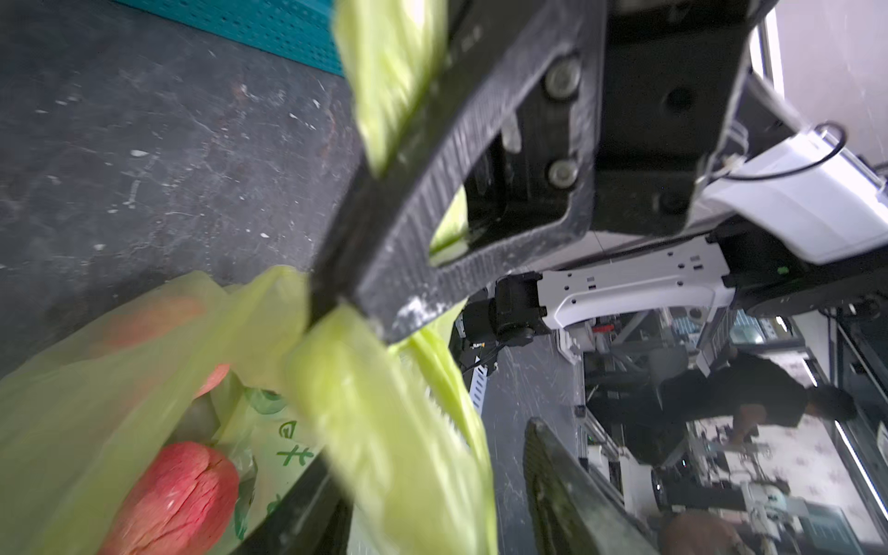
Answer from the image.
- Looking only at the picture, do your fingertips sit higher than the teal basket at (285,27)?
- no
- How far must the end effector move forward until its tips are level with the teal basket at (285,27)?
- 337 mm
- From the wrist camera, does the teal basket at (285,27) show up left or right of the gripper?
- left
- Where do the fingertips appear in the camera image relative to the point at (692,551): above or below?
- above
